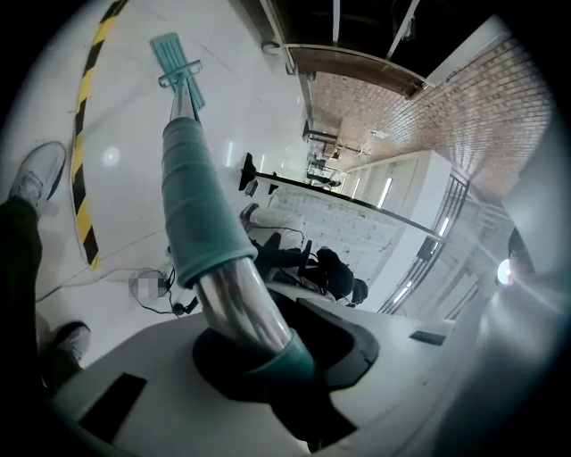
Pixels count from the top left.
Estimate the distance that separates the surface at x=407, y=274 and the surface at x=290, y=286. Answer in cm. 347 cm
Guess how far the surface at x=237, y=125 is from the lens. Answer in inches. 24 in
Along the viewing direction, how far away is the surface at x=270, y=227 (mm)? 1003 mm
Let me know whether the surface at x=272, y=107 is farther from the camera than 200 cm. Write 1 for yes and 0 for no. 0
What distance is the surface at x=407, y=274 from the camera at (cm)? 242 cm
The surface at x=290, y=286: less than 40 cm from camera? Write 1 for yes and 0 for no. 0
